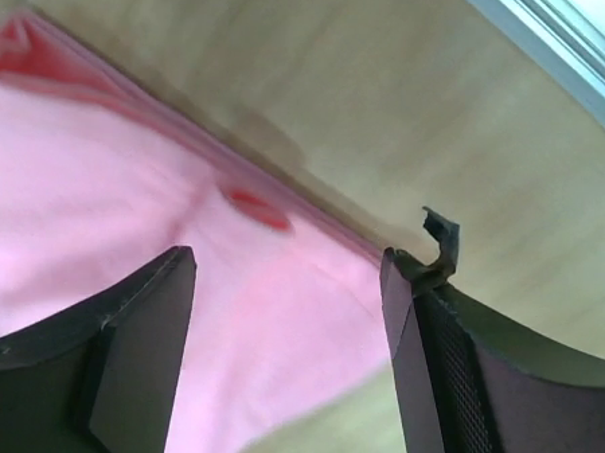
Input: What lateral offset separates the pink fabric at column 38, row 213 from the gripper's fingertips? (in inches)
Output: Measured left/right from the fingertips, the pink fabric at column 38, row 213 sits 3.8 inches to the left.
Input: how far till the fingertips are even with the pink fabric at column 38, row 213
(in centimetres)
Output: Ignoring sideways offset, the pink fabric at column 38, row 213 is ahead of the fingertips along the gripper's pointing direction by 4.2 centimetres.
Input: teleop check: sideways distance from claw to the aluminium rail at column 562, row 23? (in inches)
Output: The lateral offset of the aluminium rail at column 562, row 23 from the gripper fingertips is 3.2 inches to the right.
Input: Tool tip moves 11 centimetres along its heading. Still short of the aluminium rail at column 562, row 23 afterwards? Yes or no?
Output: no
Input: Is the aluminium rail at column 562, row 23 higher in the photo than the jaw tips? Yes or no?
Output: Yes.
